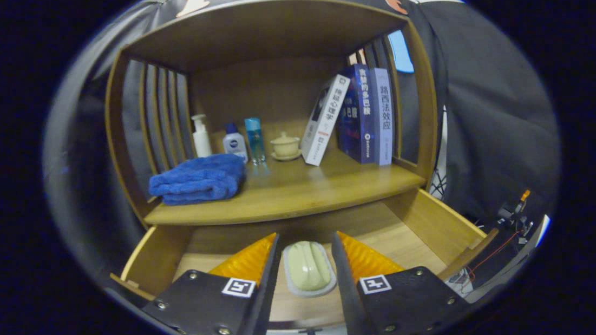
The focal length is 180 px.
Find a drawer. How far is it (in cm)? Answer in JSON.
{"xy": [432, 225], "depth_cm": 23.9}
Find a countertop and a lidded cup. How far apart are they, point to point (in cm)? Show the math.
Countertop: pixel (302, 193), depth: about 29.1 cm
Lidded cup: pixel (285, 145), depth: about 44.5 cm
Gap in the image plane: about 12.4 cm
Depth gap = 44.5 - 29.1 = 15.4 cm
Total distance = sqrt(gap in the image plane^2 + depth gap^2) = sqrt(12.4^2 + 15.4^2) = 19.8 cm
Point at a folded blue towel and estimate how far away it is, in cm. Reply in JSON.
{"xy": [199, 179], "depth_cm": 26.4}
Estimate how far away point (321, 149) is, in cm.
40.4
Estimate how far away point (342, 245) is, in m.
0.117
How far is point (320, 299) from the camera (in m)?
0.186
